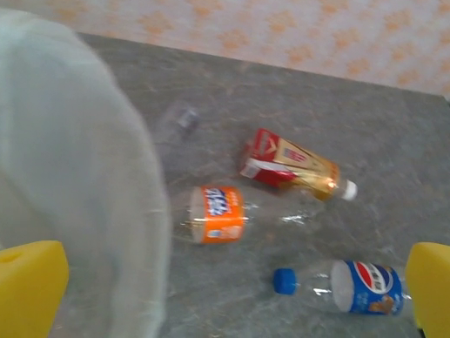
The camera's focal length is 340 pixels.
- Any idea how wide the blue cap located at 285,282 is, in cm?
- 3 cm
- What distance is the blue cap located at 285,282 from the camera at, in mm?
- 415 mm
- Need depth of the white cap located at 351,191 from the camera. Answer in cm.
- 53 cm
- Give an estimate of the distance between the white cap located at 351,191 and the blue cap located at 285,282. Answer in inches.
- 7 in
